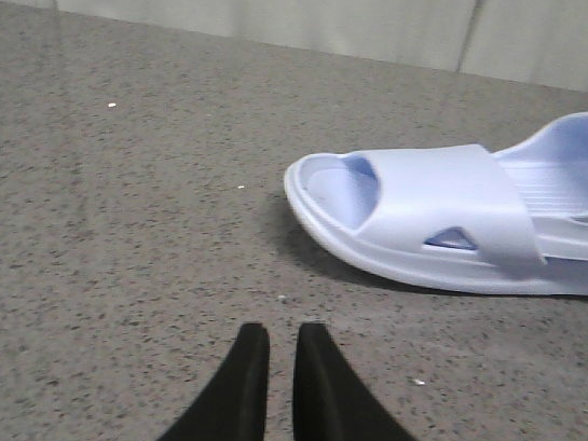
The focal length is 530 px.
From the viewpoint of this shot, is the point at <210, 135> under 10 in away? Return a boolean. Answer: False
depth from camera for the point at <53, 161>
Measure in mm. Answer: 333
